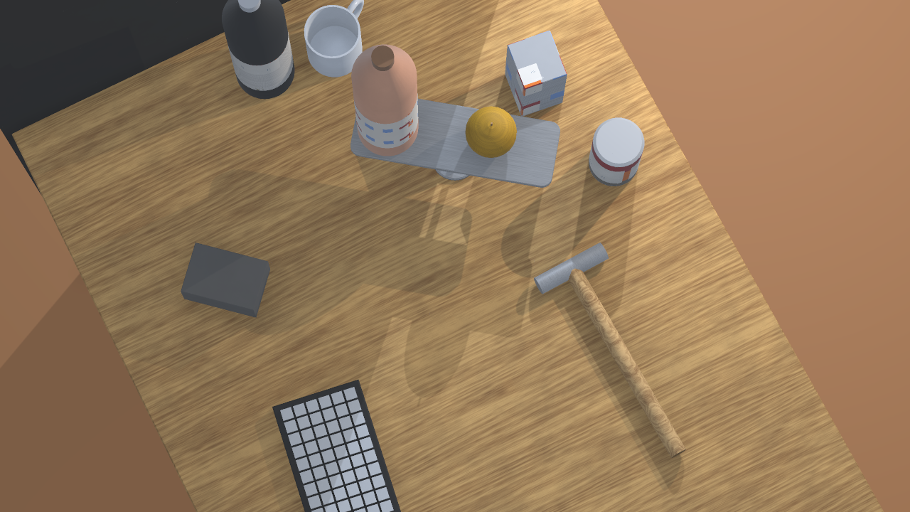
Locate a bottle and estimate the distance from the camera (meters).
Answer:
[259,46], 3.257 meters

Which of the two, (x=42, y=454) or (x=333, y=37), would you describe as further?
(x=42, y=454)

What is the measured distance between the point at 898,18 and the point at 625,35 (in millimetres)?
520

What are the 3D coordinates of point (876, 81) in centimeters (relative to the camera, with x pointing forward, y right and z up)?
(441.3, 79.5, 32.9)

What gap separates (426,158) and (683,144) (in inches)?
44.49

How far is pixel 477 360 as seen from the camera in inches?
133.42

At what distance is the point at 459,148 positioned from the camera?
11.019 feet

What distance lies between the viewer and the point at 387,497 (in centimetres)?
332.2

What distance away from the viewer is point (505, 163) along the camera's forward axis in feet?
11.003

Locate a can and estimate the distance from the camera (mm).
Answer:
[616, 151], 3352 mm

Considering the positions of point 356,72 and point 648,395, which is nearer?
point 356,72

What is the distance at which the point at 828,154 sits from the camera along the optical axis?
14.362 feet

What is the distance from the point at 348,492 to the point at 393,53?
658 mm

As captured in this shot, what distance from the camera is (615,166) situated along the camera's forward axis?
10.990ft

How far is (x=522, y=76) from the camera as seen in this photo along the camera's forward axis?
335.4cm

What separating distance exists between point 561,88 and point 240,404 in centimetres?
65.4

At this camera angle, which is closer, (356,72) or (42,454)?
(356,72)

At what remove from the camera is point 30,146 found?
11.361 ft

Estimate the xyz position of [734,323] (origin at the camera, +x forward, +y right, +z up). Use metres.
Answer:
(3.404, 0.407, -0.098)
